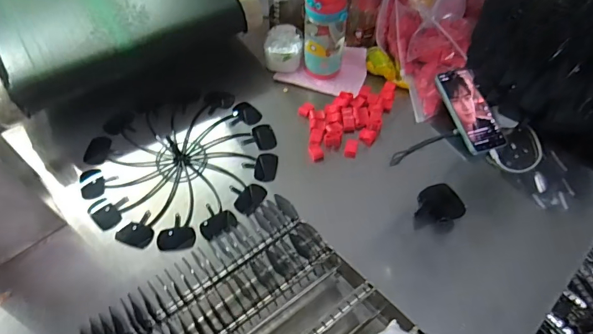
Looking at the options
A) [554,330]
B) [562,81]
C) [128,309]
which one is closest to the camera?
[128,309]

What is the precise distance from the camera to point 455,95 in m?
0.720

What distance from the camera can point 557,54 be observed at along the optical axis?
67.5 cm

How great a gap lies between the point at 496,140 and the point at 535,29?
0.215 m

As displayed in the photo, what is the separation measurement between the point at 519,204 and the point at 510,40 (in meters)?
0.310

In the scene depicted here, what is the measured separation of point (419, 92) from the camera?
0.758 m

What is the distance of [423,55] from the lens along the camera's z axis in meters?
0.764

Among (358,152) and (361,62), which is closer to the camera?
(358,152)

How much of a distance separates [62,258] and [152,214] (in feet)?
0.469

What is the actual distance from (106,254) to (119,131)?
0.239 metres

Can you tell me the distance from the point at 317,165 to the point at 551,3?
496 mm

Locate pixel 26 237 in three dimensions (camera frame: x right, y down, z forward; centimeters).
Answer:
(-39.8, 10.4, 59.7)

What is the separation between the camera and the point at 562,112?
0.668 metres

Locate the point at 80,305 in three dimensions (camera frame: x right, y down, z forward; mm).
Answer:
(-309, 198, 578)

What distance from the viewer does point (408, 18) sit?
0.761 metres

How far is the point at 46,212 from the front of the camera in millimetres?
603

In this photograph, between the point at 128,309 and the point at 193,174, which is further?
the point at 193,174

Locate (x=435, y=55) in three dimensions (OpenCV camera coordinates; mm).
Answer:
(262, -210, 762)

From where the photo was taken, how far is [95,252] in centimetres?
62.0

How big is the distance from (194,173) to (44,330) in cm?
30.8

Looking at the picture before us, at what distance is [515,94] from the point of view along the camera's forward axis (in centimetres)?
73.6

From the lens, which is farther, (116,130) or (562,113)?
(116,130)

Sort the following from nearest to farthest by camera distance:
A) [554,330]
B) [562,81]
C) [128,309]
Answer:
1. [128,309]
2. [562,81]
3. [554,330]
